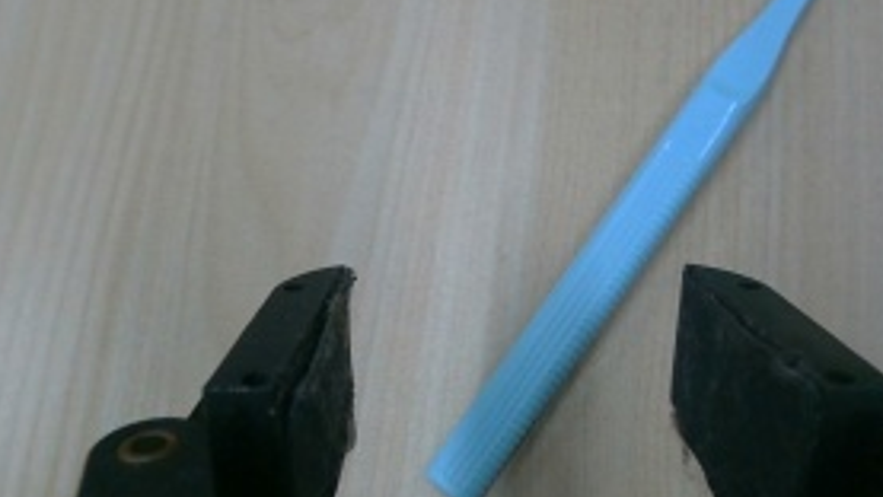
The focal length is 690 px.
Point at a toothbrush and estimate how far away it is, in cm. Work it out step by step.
Location: (651, 199)
Opposite edges: (639, 168), (686, 201)
Span in the image = sqrt((686 - 639)**2 + (201 - 168)**2) = 57 px
Real span ~ 1.2 cm
Distance from the camera = focal length * real span / span in the image = 690 * 1.2 / 57 = 14.5 cm
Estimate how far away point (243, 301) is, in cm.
16.7
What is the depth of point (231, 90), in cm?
18.4
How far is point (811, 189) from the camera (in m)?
0.147
